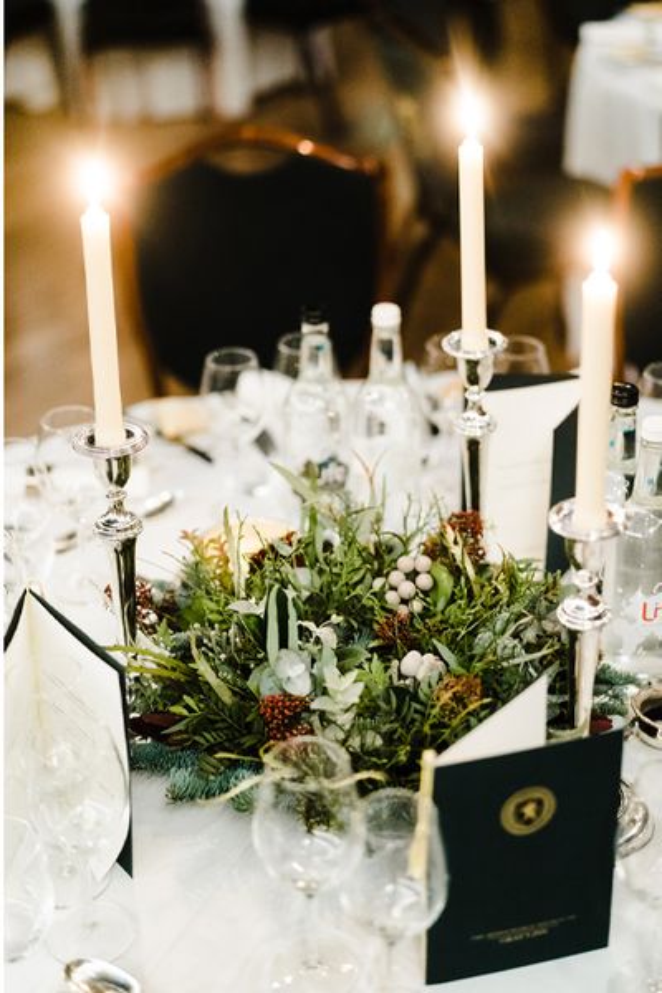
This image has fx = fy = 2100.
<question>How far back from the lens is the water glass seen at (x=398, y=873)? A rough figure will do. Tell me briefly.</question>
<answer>The camera sees the water glass seen at (x=398, y=873) at a depth of 1.5 metres.</answer>
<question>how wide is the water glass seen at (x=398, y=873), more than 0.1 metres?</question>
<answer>no</answer>
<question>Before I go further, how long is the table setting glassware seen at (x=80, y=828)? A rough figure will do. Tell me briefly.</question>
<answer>Tip to tip, the table setting glassware seen at (x=80, y=828) measures about 0.2 metres.</answer>
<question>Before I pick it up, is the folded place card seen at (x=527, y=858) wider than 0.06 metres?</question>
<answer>yes</answer>
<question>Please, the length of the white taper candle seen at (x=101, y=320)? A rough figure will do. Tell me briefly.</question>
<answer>A ruler laid along the white taper candle seen at (x=101, y=320) would read about 0.2 metres.</answer>
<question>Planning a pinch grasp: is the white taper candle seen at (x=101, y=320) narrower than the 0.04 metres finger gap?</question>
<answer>yes</answer>
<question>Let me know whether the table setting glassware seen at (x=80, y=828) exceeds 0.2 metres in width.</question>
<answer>no</answer>
